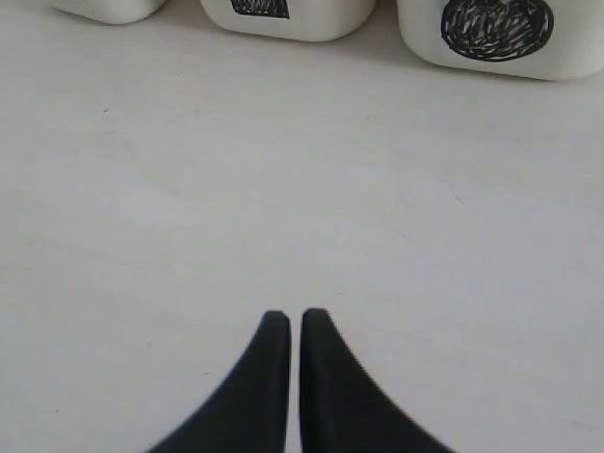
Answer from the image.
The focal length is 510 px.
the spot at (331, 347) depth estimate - 9.8cm.
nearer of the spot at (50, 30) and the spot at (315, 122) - The spot at (315, 122).
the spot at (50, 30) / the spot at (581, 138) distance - 48.8cm.
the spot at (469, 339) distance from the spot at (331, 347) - 22.0cm.
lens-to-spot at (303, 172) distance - 37.1cm.
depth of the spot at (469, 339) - 29.5cm.
